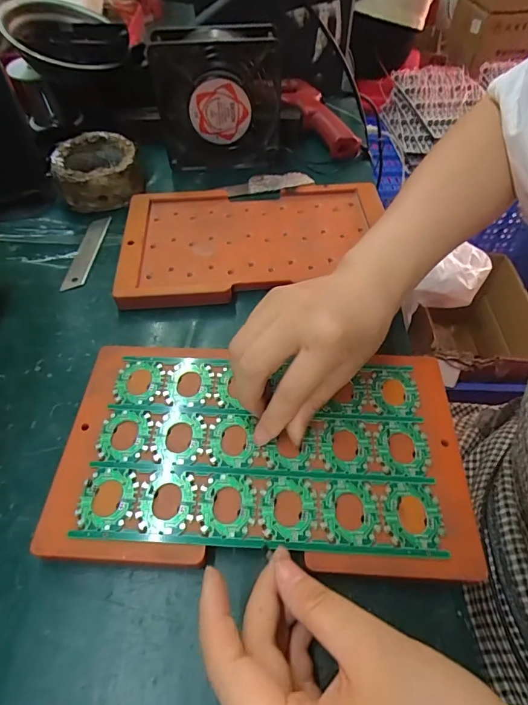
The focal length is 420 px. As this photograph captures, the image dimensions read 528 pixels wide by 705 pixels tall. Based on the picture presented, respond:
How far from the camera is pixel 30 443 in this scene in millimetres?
277

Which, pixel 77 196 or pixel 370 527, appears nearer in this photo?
pixel 370 527

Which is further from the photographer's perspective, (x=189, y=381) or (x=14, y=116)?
(x=14, y=116)

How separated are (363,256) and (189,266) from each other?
0.15 m

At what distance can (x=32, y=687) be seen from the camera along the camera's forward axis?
0.661 ft

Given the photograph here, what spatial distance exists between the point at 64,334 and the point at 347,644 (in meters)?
0.28

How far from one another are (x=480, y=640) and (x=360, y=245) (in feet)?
0.90

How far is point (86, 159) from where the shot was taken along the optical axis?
44.5cm

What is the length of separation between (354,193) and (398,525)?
1.020 ft

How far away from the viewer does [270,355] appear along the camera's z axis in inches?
9.00

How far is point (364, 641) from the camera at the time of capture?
161 mm

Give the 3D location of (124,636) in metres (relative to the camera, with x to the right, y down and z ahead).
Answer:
(-0.071, 0.144, 0.213)

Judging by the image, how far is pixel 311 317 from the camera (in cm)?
22.7

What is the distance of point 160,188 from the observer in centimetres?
45.6

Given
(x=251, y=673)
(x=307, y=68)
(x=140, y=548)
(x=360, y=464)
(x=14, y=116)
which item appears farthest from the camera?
(x=307, y=68)

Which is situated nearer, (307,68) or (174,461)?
(174,461)

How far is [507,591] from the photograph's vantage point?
0.26 m

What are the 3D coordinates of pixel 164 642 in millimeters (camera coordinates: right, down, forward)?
(-50, 146, 212)

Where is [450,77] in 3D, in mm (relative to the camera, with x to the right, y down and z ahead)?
(478, -706, 1079)

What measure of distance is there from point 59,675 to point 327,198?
404mm

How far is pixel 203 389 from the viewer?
0.28m

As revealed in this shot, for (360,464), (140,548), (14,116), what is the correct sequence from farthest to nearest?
1. (14,116)
2. (360,464)
3. (140,548)

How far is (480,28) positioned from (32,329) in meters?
2.54
